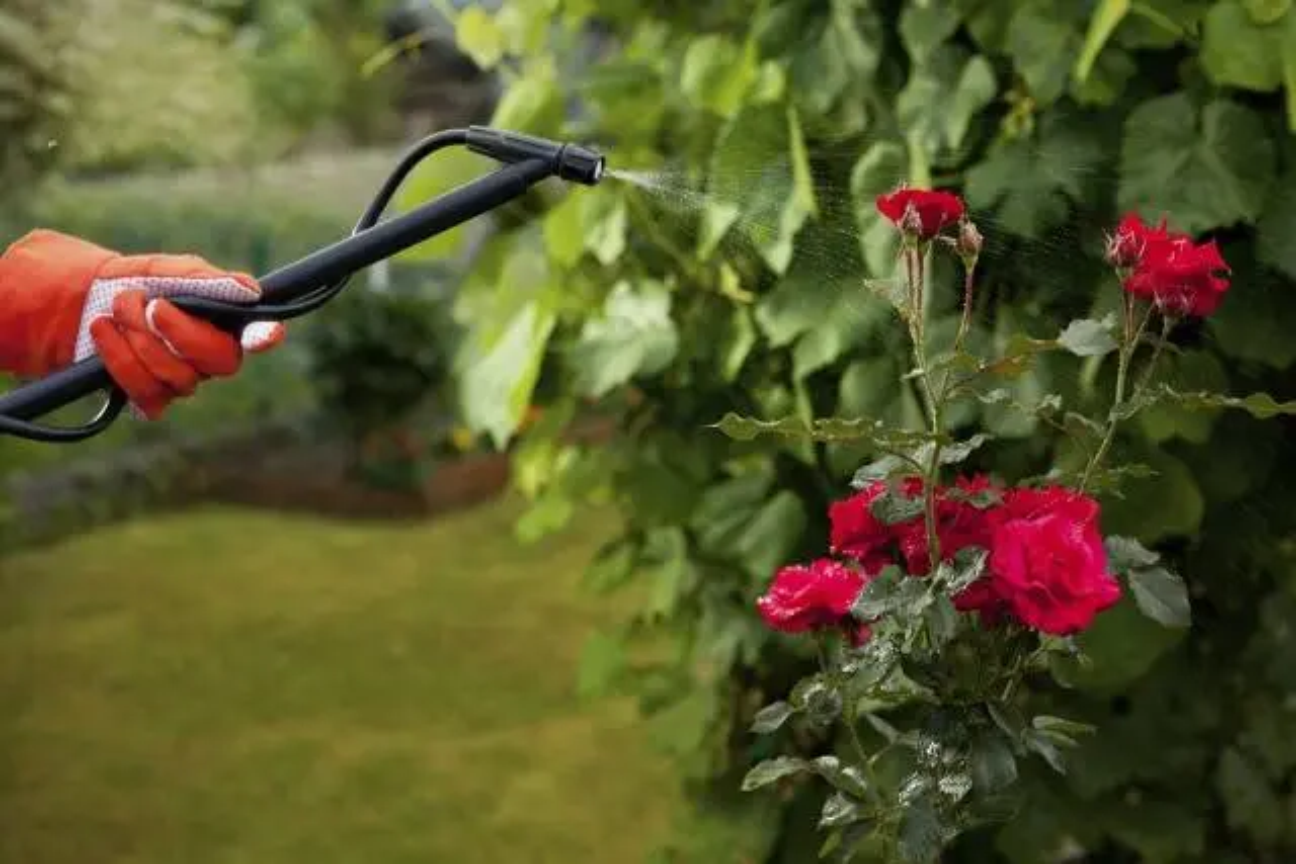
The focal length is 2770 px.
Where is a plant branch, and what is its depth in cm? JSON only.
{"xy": [1120, 383], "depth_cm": 181.4}
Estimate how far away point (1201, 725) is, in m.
2.61
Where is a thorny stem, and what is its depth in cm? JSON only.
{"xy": [930, 397], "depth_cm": 180.1}
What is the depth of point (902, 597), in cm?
175.9
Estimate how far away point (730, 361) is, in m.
2.57
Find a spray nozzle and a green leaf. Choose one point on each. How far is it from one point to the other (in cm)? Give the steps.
Spray nozzle: at (537, 150), depth ≈ 167.2 cm
Green leaf: at (821, 429), depth ≈ 177.4 cm
Offset across the image ≈ 24.5 cm
Depth offset = 177.4 - 167.2 = 10.2 cm
Total distance = √(offset across the image² + depth offset²) = √(24.5² + 10.2²) = 26.5 cm
